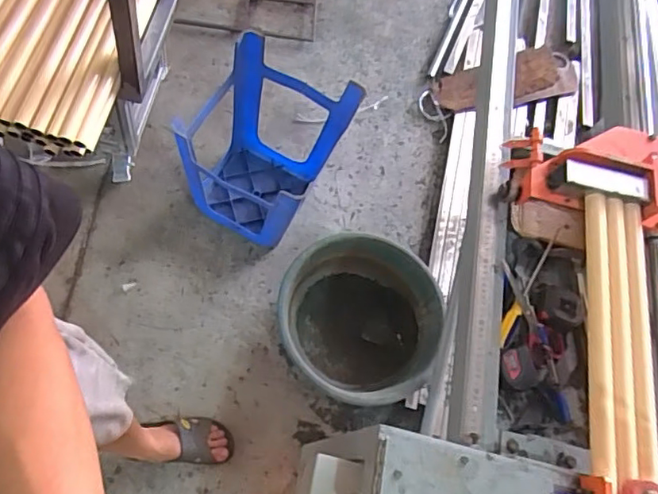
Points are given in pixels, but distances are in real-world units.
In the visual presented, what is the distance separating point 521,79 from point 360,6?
24.97 inches

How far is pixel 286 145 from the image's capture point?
1.733 meters

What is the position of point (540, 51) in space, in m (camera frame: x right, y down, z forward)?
(0.769, -0.725, 2.117)

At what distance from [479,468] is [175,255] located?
1027mm

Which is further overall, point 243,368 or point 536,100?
point 536,100

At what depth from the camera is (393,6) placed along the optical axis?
2.146 metres

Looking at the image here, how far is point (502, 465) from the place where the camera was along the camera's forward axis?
0.742 meters

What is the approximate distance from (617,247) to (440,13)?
60.10 inches

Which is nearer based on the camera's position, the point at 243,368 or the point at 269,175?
the point at 243,368

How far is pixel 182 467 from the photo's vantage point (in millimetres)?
1337

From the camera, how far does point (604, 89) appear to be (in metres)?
2.095

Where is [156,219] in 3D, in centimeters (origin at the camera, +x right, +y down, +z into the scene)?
(-48.7, -7.8, 153.7)

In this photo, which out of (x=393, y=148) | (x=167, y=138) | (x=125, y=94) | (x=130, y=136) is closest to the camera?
(x=125, y=94)

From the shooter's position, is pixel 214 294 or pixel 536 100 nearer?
pixel 214 294

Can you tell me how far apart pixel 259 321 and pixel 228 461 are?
1.117 feet

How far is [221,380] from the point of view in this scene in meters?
1.407

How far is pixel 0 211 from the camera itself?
0.899 ft

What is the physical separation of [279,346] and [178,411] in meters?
0.291

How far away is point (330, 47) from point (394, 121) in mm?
358

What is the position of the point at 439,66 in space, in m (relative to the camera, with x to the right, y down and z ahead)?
(0.379, -0.636, 1.980)

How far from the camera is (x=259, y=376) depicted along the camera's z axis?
1.430 m

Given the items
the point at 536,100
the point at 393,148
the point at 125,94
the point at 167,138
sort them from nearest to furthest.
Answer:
the point at 125,94, the point at 167,138, the point at 393,148, the point at 536,100

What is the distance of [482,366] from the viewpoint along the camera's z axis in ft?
2.821
